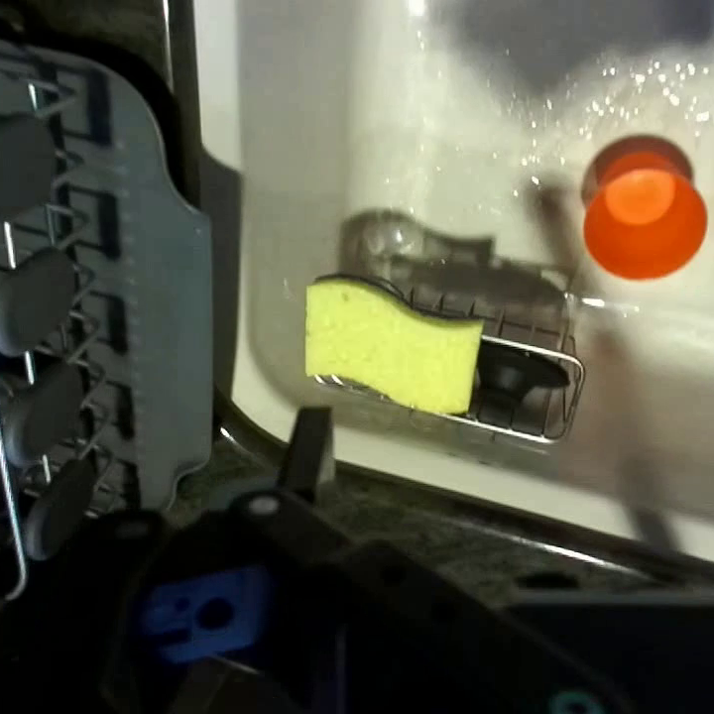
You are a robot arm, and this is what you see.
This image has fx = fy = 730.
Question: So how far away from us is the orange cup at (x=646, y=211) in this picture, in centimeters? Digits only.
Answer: 50.7

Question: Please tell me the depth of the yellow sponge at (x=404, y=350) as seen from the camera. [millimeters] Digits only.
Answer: 468

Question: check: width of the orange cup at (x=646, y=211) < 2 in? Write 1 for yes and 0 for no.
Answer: 0

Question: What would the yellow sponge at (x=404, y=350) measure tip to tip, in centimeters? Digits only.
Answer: 11.4

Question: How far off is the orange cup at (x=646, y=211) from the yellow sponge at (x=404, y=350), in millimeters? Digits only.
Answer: 199

